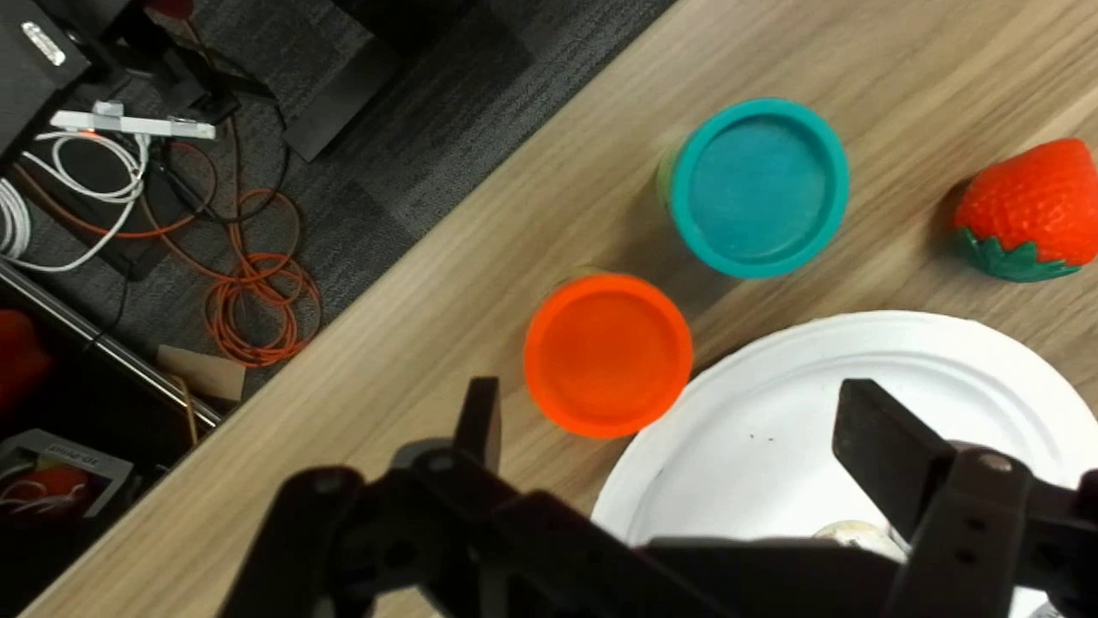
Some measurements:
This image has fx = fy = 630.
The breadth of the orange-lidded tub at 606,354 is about 5.1 cm.
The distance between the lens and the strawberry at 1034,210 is 20.2 cm.
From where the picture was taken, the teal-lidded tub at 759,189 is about 18.4 cm away.
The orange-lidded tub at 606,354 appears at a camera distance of 19.3 cm.
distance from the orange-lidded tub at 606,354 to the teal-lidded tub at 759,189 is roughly 6.6 cm
